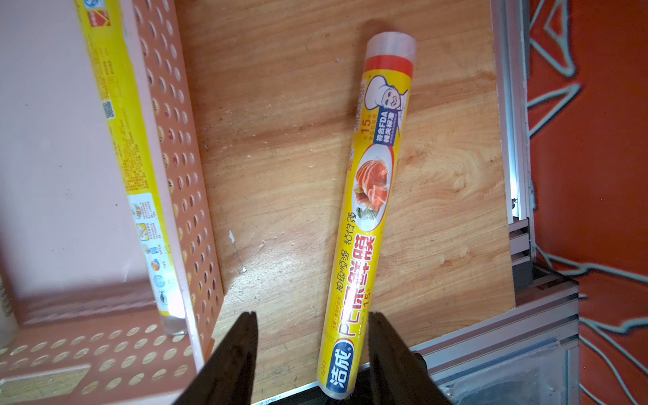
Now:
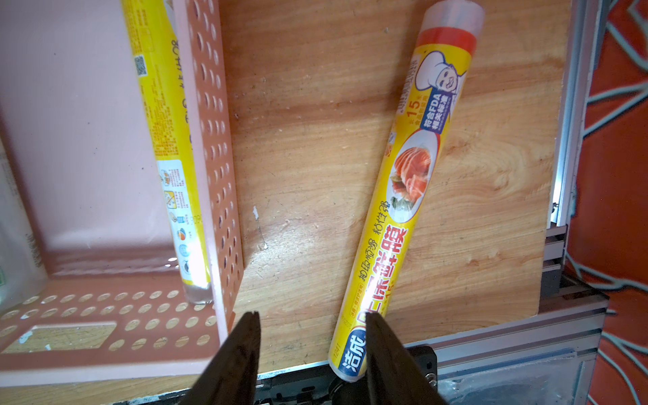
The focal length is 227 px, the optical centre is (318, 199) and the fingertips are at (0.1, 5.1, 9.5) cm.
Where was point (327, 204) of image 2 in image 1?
[301, 221]
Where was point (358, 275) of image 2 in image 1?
[335, 287]
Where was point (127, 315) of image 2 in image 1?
[102, 356]
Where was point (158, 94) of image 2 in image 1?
[126, 133]
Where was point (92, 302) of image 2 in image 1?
[66, 347]
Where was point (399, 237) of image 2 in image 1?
[368, 244]
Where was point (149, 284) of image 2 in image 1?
[126, 321]
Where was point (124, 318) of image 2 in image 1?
[98, 359]
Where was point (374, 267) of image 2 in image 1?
[349, 277]
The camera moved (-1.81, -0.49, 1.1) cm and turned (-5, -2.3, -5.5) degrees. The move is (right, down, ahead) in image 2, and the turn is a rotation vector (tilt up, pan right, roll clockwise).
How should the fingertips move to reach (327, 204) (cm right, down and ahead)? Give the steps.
In image 1: (301, 221)
Lens distortion: small
With the camera's turn undone = (301, 221) rotated by (5, 2.3, 5.5) degrees = (309, 200)
Shift in x = 309 - 327 = -18 px
Pixels from centre = 309 - 318 = -9 px
Depth = (focal length * move right - pixels from centre * move ahead) / shift = (227 * (-1.81) - (-9) * 1.1) / (-18) = (-410.87 - (-9.9)) / (-18) = -400.97 / (-18) = 22.3 cm
Right of the camera = (x - centre x) * depth / focal length = (327 - 318) * 22.3 / 227 = 0.9 cm
Down from the camera = (y - centre y) * depth / focal length = (204 - 199) * 22.3 / 227 = 0.5 cm
Offset = (right, down, depth) - fingertips = (0.9, 0.5, 22.3) - (0.1, 5.1, 9.5) = (0.8, -4.6, 12.8) cm
Between the fingers? no
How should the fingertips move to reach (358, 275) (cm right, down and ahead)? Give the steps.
In image 1: (335, 287)
Lens distortion: small
With the camera's turn undone = (335, 287) rotated by (5, 2.3, 5.5) degrees = (336, 267)
Shift in x = 336 - 358 = -22 px
Pixels from centre = 336 - 318 = 18 px
Depth = (focal length * move right - pixels from centre * move ahead) / shift = (227 * (-1.81) - 18 * 1.1) / (-22) = (-410.87 - 19.8) / (-22) = -430.67 / (-22) = 19.6 cm
Right of the camera ~ 3.5 cm
Down from the camera ~ 6.1 cm
Offset = (right, down, depth) - fingertips = (3.5, 6.1, 19.6) - (0.1, 5.1, 9.5) = (3.4, 1.0, 10.1) cm
Between the fingers? no
